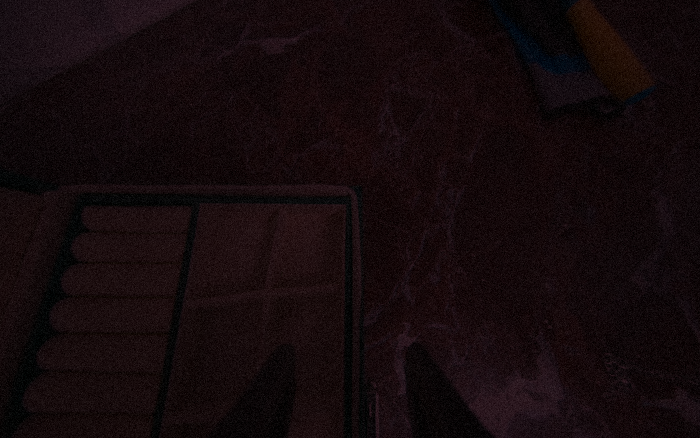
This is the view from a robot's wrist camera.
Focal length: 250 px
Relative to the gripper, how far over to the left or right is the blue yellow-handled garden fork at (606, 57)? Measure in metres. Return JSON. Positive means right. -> {"right_m": 0.233}
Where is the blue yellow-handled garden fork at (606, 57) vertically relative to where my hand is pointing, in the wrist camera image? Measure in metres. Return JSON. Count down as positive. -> {"down_m": -0.109}
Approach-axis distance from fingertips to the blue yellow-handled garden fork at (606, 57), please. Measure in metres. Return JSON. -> {"result_m": 0.197}
